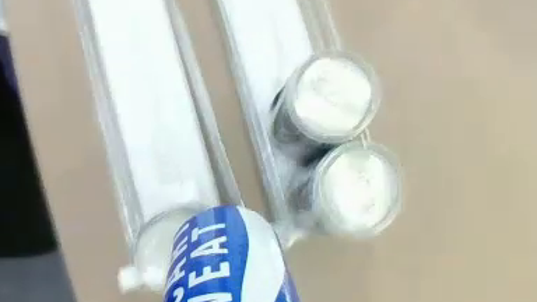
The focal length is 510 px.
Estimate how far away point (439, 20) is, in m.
0.43
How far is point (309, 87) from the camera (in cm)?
29.2
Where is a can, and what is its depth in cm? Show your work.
Position in the image: (347, 196)
Opposite edges: (344, 144), (344, 234)
Size in the image = 234 − 144 = 90 px
Physical size ≈ 5.3 cm
Distance from the camera = focal length × physical size ÷ size in the image = 510 × 5.3 ÷ 90 = 30.0 cm
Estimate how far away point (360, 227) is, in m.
0.29
